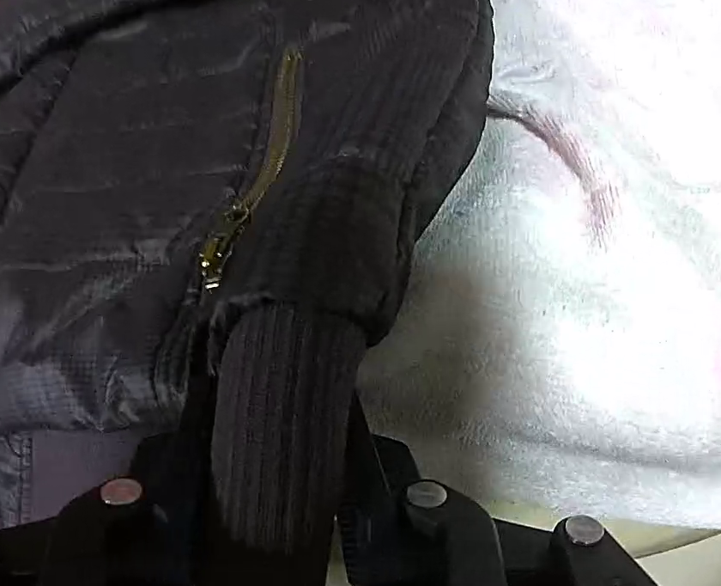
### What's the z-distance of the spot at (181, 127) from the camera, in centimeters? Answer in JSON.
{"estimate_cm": 22.8}

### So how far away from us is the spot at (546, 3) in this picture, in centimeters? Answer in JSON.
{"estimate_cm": 23.8}

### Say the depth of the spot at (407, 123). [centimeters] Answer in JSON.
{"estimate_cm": 16.0}

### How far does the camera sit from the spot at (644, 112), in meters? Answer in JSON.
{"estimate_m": 0.192}

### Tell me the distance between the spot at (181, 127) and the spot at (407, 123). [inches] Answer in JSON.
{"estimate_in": 4.8}

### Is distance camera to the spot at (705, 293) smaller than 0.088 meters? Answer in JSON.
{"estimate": false}

